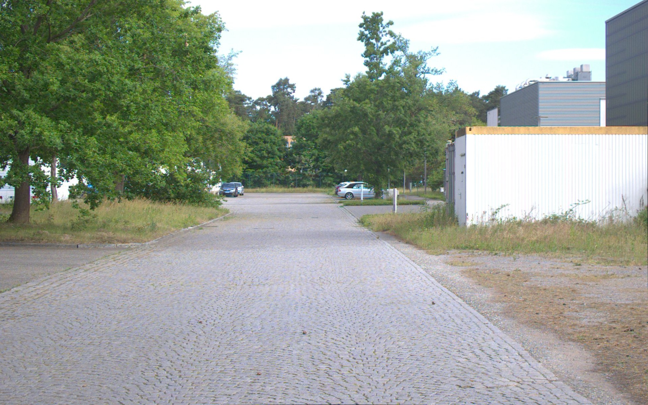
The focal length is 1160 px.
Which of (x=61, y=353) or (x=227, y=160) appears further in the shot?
(x=227, y=160)

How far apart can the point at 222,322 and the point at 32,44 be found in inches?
725

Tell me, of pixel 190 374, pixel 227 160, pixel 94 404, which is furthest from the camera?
pixel 227 160

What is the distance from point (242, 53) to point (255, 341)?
46921mm

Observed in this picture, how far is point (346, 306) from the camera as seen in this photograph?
1386 centimetres

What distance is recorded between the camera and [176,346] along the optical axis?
421 inches

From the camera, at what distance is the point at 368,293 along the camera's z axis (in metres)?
15.4

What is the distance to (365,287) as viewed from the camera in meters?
16.3

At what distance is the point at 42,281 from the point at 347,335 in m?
7.67

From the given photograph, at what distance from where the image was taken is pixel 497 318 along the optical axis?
1259 centimetres

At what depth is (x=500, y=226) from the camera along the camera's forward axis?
26.5 m

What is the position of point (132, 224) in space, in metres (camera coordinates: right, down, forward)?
(-5.54, 0.75, 33.81)

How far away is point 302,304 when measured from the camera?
1404 cm

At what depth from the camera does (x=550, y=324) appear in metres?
12.1

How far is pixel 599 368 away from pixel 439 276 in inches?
338

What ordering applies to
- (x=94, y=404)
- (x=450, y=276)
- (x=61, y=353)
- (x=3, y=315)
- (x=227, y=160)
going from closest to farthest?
(x=94, y=404) → (x=61, y=353) → (x=3, y=315) → (x=450, y=276) → (x=227, y=160)

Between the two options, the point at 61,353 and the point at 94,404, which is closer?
the point at 94,404

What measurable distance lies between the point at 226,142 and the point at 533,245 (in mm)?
32666

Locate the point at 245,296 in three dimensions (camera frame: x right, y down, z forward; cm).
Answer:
(-100, 128, 1514)

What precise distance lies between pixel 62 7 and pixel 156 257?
30.0 ft

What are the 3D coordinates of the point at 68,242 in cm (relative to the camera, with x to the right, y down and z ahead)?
(-613, 105, 2802)

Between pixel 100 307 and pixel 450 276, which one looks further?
pixel 450 276

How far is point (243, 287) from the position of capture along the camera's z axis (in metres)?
16.5
